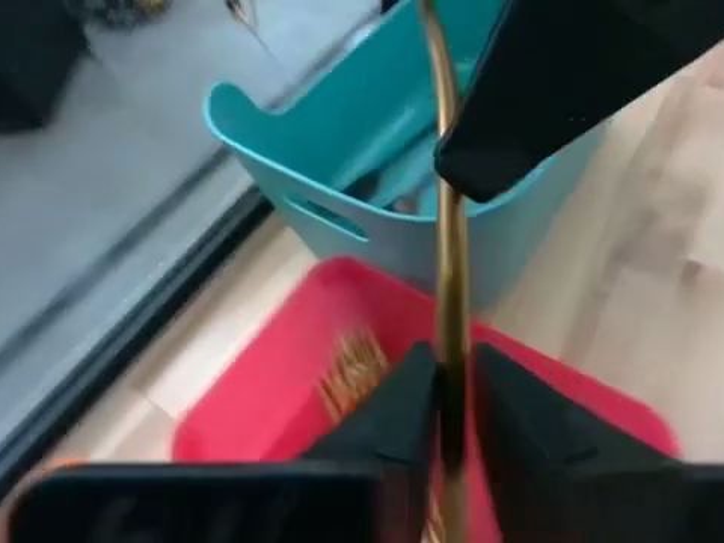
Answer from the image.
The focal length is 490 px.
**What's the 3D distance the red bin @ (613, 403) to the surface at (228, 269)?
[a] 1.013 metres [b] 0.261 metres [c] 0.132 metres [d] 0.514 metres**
b

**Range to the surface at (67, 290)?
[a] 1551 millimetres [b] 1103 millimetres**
a

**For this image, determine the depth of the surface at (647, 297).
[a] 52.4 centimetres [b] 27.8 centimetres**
b

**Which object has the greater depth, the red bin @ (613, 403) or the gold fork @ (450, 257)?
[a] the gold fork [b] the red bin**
b

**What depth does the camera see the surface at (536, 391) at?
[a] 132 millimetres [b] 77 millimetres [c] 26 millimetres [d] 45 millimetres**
b

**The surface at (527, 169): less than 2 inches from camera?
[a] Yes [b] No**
b

